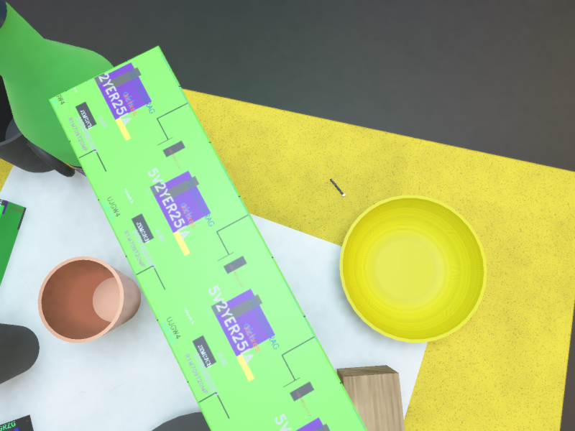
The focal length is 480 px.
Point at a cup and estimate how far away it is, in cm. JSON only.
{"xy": [86, 299], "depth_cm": 47.0}
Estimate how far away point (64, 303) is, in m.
0.433
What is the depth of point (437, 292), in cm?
48.3
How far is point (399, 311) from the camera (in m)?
0.477
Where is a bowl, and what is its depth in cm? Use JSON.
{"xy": [412, 269], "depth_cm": 48.8}
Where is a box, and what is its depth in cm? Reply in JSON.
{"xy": [200, 255], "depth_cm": 20.3}
